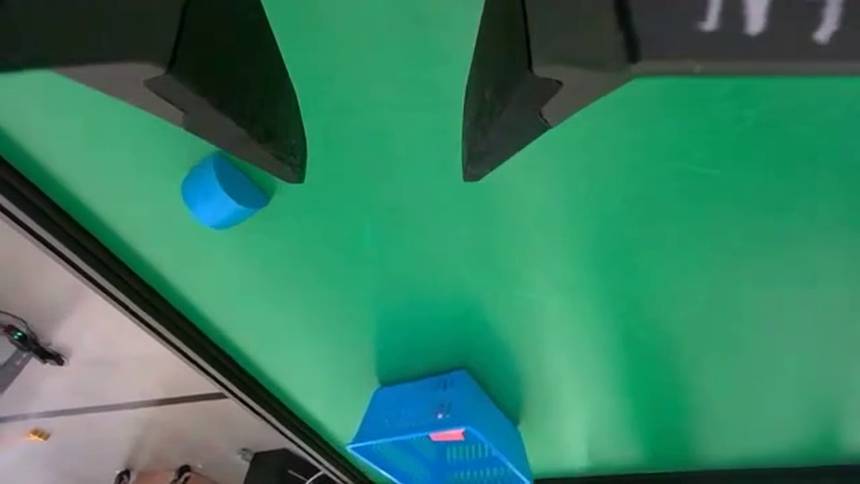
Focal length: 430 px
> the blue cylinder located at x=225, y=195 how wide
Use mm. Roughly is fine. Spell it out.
thirty-nine millimetres
